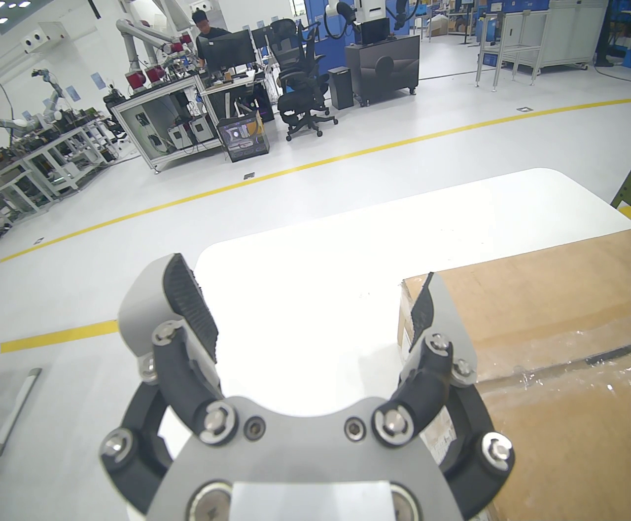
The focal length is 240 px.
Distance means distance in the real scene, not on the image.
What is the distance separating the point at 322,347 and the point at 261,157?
107.80 inches

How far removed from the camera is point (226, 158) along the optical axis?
2960 mm

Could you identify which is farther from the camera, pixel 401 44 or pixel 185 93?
pixel 185 93

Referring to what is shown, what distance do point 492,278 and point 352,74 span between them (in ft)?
13.034

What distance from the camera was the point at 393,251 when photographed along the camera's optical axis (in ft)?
1.697

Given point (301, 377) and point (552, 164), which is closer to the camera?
point (301, 377)

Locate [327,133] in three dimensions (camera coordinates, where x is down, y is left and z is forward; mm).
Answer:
(-1530, -239, 2759)

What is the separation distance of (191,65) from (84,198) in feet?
7.880

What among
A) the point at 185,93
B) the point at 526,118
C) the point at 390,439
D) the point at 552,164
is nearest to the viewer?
the point at 390,439

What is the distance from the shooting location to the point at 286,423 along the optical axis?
0.203 ft

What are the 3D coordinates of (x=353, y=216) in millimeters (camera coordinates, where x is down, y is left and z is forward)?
(-124, -123, 631)

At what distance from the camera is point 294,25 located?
2.608m

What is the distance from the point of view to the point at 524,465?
0.469 feet

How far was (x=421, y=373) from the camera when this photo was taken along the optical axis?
3.01 inches

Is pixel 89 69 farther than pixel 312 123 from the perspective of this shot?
Yes

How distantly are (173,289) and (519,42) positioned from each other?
461.6cm

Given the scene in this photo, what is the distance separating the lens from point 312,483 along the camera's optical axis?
5.1 cm

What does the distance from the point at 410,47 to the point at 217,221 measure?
3.250 meters

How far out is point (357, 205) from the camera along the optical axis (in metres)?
1.694

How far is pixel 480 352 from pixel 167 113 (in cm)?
404.2

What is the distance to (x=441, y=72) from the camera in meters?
3.539

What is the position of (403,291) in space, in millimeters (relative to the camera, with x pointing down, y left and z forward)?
(33, -112, 272)

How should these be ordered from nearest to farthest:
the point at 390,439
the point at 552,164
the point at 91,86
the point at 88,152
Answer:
the point at 390,439 → the point at 552,164 → the point at 88,152 → the point at 91,86
